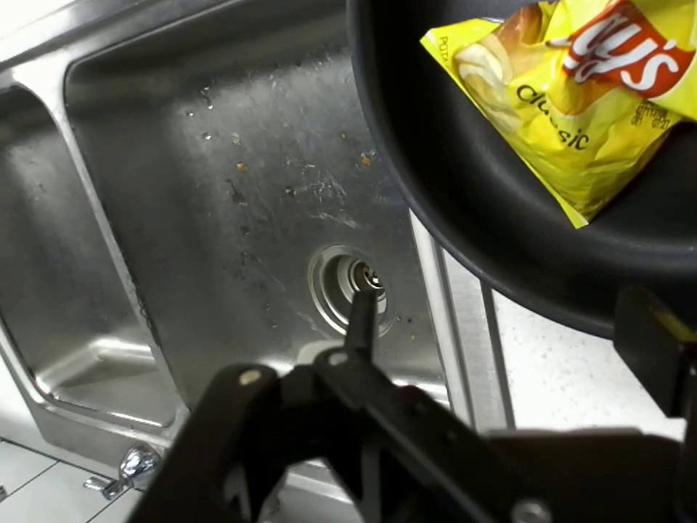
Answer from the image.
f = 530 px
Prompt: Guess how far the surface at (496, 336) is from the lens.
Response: roughly 0.343 m

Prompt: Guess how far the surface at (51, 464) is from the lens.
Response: roughly 0.852 m

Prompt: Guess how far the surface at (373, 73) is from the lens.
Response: roughly 0.272 m

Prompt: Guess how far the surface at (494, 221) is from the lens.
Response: roughly 0.298 m

